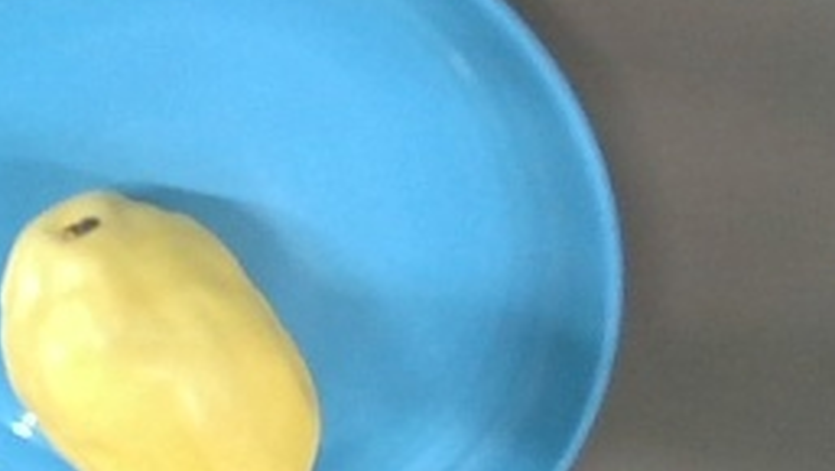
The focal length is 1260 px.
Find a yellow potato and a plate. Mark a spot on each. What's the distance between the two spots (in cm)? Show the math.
Yellow potato: at (154, 362), depth ≈ 25.0 cm
Plate: at (225, 43), depth ≈ 27.8 cm
Difference across the image ≈ 6.6 cm
Depth difference = 27.8 - 25.0 = 2.8 cm
Straight-line distance = √(difference across the image² + depth difference²) = √(6.6² + 2.8²) = 7.2 cm
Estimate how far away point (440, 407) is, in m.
0.303
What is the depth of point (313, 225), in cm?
29.2
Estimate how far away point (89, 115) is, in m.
0.283
